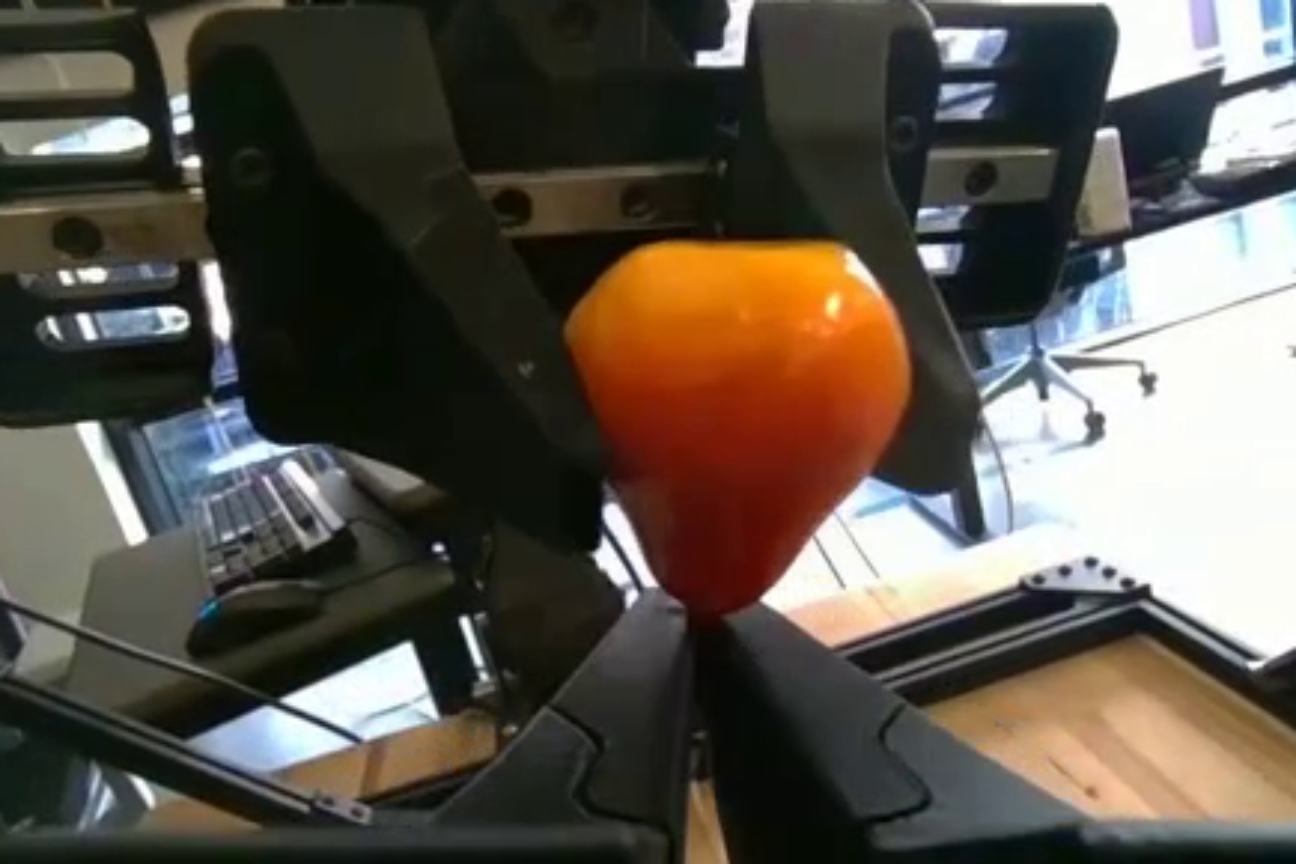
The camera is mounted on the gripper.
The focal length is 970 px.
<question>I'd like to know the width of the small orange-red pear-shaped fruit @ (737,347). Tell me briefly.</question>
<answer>2.6 centimeters or so.</answer>
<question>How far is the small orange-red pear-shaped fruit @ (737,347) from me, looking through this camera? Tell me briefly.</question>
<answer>Close to 7.5 centimeters.</answer>
